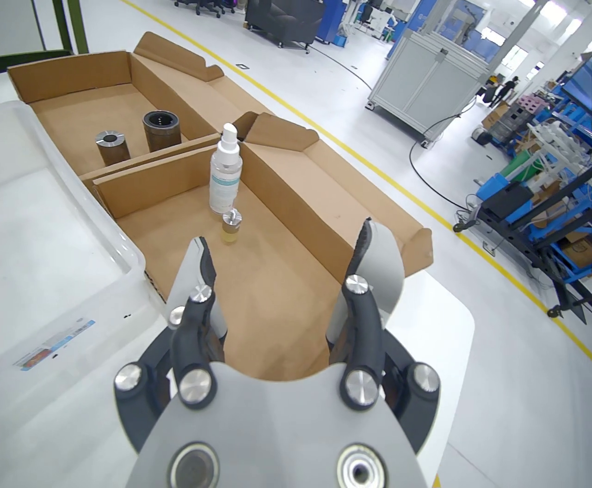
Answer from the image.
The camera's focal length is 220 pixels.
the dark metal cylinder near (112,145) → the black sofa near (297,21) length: 149 inches
